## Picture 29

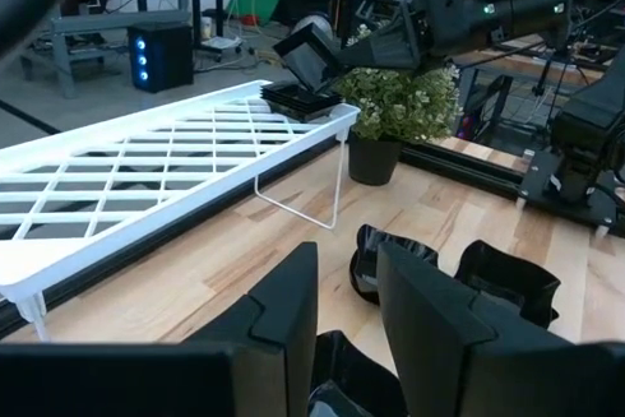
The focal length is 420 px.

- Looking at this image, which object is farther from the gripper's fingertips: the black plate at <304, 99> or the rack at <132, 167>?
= black plate
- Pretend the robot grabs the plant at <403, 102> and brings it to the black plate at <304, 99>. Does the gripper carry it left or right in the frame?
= left
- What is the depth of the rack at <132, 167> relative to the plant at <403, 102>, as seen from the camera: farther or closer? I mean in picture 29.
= closer
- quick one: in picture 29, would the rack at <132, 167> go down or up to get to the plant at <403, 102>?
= up
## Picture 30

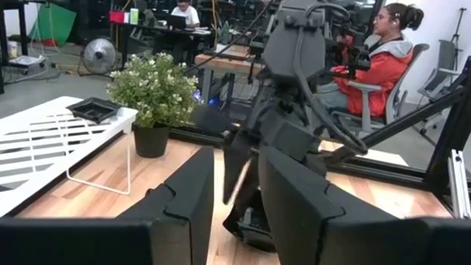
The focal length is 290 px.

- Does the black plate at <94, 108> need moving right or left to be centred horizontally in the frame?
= right
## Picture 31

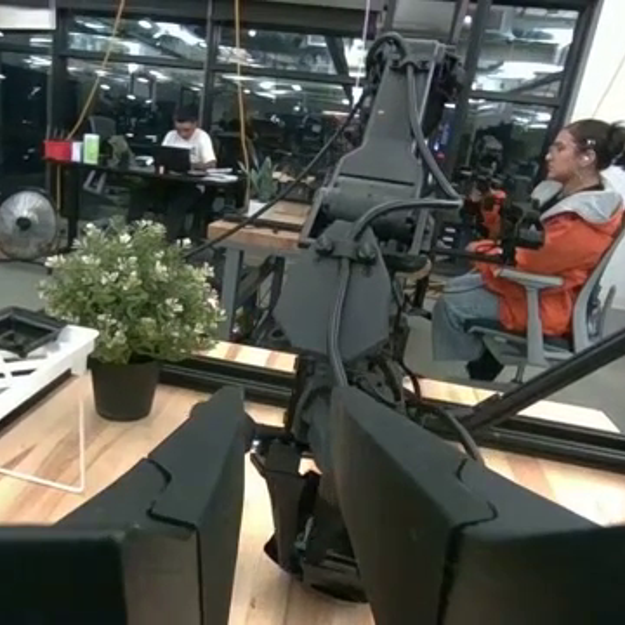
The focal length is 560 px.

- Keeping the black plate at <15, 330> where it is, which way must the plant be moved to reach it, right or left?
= left
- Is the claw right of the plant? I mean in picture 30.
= yep
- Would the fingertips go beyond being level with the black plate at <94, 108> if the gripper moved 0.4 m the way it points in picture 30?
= yep
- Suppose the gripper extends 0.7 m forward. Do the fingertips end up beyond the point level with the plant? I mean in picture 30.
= yep
